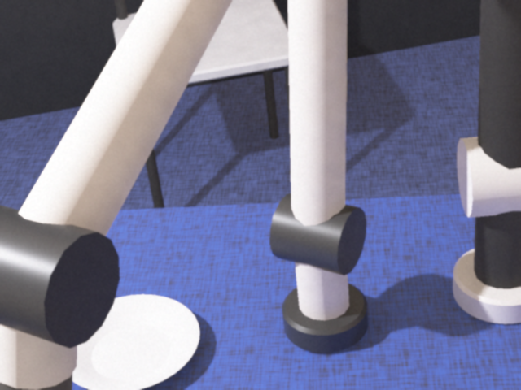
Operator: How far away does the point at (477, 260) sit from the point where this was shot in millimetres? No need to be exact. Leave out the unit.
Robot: 1167
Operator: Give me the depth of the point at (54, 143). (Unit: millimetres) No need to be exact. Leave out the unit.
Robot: 3155
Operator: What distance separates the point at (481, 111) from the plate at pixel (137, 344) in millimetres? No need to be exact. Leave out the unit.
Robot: 477
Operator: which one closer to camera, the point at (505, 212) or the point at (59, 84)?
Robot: point at (505, 212)
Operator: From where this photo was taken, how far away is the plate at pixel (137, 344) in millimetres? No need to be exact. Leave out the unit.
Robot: 1191
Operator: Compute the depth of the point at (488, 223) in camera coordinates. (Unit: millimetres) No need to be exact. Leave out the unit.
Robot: 1121
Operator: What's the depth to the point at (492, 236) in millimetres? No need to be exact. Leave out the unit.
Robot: 1128
